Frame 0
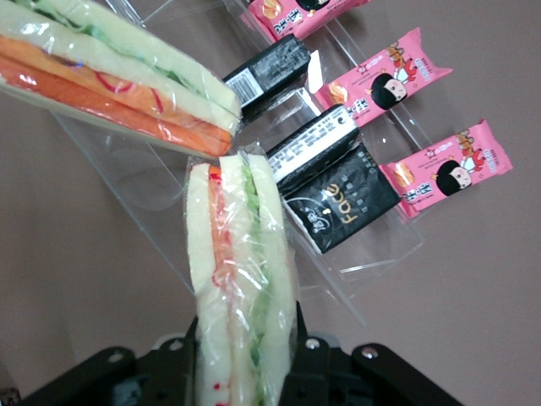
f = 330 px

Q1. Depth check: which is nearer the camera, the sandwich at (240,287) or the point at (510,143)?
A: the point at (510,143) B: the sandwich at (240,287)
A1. B

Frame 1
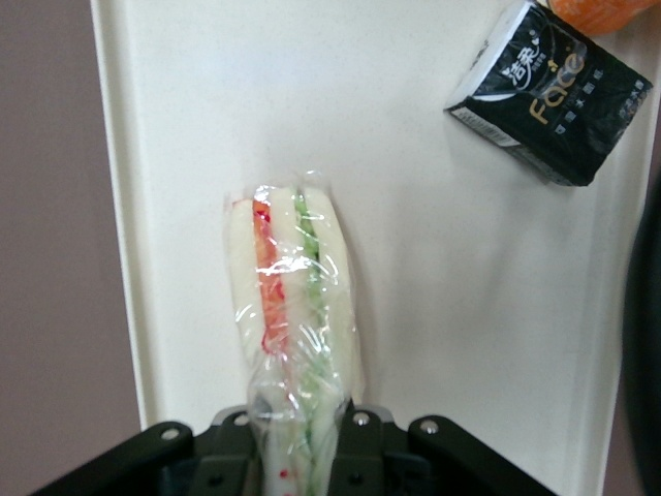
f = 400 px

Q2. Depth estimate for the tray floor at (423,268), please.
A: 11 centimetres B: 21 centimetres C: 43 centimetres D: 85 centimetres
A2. B

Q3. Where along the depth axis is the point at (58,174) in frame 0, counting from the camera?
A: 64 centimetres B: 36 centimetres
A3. B

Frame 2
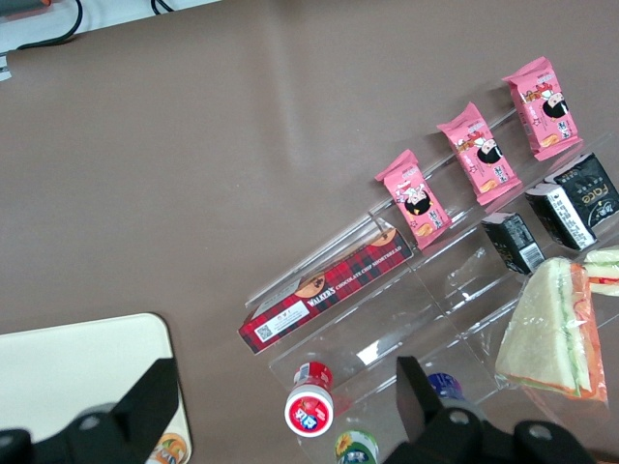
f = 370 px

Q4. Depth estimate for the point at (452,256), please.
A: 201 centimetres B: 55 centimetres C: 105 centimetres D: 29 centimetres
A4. B

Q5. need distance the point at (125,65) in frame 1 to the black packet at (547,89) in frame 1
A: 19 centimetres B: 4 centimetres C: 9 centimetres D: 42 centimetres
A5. A

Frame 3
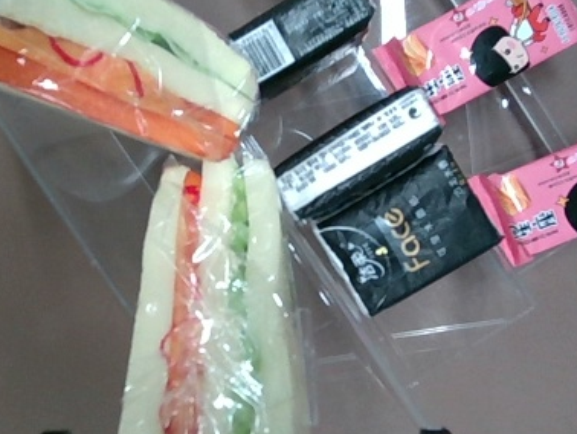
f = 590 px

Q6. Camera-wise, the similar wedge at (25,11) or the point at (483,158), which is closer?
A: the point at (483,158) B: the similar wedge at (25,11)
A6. B

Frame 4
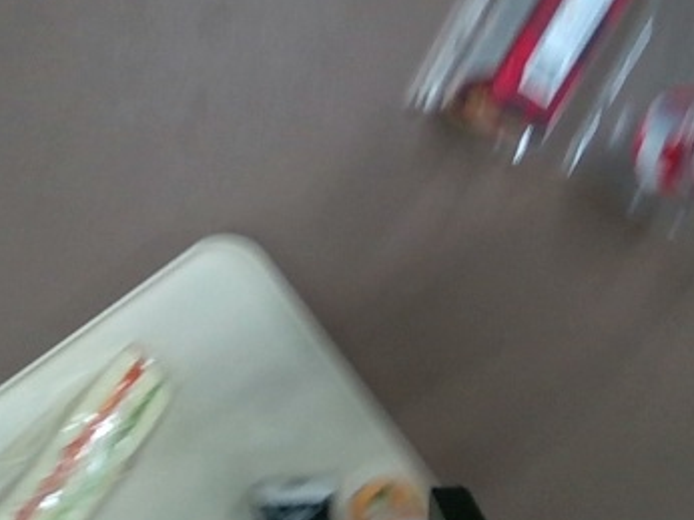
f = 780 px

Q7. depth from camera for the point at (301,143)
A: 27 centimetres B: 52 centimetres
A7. B

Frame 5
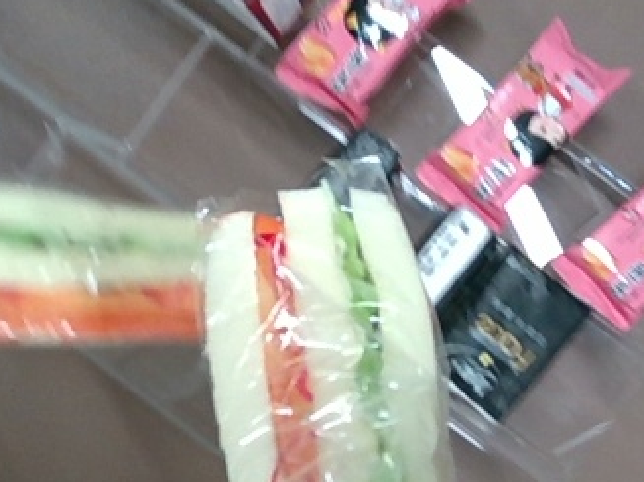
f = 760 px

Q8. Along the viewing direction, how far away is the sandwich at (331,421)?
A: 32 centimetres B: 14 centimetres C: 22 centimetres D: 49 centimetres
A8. B

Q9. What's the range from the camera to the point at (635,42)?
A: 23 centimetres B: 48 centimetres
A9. B

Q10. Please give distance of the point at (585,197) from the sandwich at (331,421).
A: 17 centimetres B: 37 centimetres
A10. B

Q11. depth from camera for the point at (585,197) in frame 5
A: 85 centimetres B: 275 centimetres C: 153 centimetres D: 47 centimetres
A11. D

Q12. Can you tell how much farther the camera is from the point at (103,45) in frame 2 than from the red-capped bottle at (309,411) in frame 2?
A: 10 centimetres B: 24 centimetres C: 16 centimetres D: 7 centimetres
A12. C

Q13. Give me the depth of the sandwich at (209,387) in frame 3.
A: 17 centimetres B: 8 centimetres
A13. A

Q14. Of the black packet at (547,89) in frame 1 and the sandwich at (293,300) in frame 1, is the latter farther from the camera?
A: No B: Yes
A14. A

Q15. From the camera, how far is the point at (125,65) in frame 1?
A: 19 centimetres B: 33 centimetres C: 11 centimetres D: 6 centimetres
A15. A

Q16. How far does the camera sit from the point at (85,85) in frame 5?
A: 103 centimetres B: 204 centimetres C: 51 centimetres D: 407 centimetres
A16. C

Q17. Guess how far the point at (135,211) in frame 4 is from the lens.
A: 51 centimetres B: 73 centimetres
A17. A

